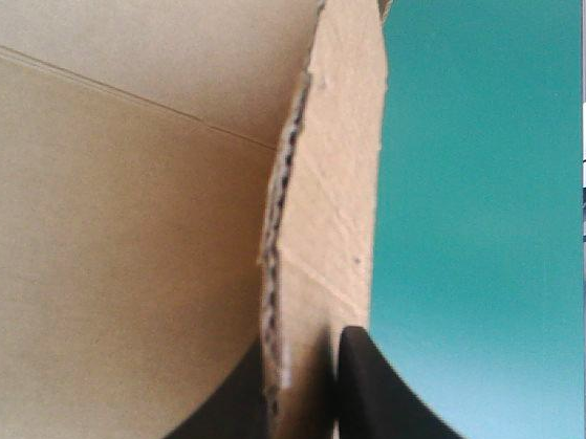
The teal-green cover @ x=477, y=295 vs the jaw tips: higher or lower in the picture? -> Higher.
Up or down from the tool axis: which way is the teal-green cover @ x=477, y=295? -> Down.
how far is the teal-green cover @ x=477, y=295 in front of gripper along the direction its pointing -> 21.9 cm.
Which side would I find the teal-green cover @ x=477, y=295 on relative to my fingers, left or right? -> Right.
